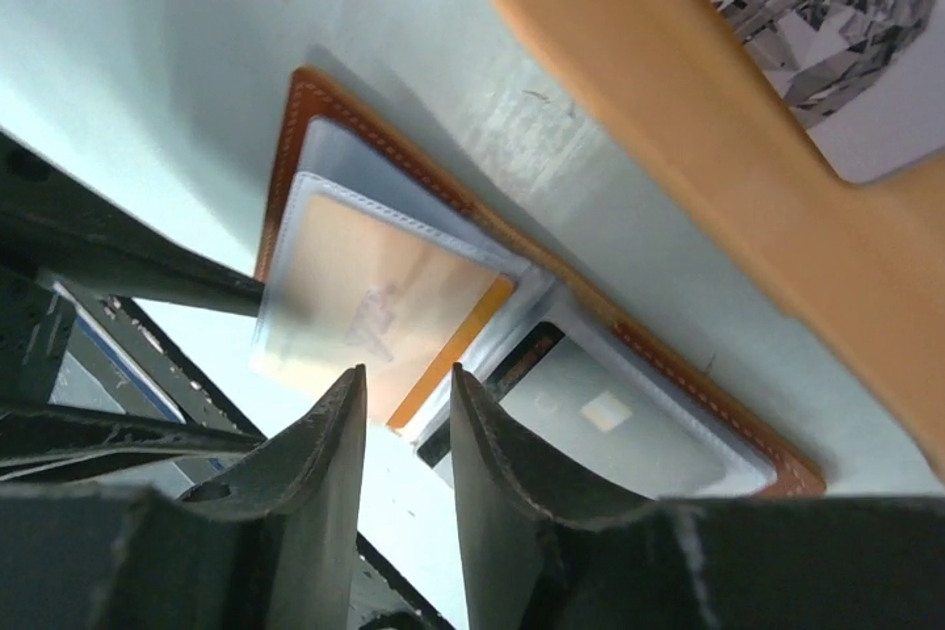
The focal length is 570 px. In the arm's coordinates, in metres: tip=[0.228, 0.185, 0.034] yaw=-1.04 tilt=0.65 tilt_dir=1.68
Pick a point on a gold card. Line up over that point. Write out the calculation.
Gold card: at (382, 302)
Going straight down, the gripper lands at: (437, 349)
Gap right in the image ≈ -0.015 m
Gap up in the image ≈ 0.012 m
Image right, in the arm's axes = (cos(yaw), sin(yaw)) = (cos(-1.04), sin(-1.04)) = (0.506, -0.862)
Image up, in the arm's axes = (-sin(yaw), cos(yaw)) = (0.862, 0.506)
Move = gap right · image right + gap up · image up = -0.015 · (0.506, -0.862) + 0.012 · (0.862, 0.506) = (0.003, 0.019) m
Goal = tip + move = (0.228, 0.185) + (0.003, 0.019) = (0.231, 0.204) m
Length of the move = √(0.003² + 0.019²) = 0.019 m
Lined up already (within 0.02 m)? 0.019 < 0.02, so yes
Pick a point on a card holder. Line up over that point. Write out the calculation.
Card holder: at (320, 101)
Going straight down, the gripper lands at: (437, 349)
Gap right in the image ≈ -0.040 m
Gap up in the image ≈ 0.060 m
Image right, in the arm's axes = (cos(yaw), sin(yaw)) = (cos(-1.04), sin(-1.04)) = (0.506, -0.862)
Image up, in the arm's axes = (-sin(yaw), cos(yaw)) = (0.862, 0.506)
Move = gap right · image right + gap up · image up = -0.040 · (0.506, -0.862) + 0.060 · (0.862, 0.506) = (0.031, 0.065) m
Goal = tip + move = (0.228, 0.185) + (0.031, 0.065) = (0.259, 0.250) m
Length of the move = √(0.031² + 0.065²) = 0.072 m
Lined up already (within 0.02 m)? 0.072 ≥ 0.02, so no
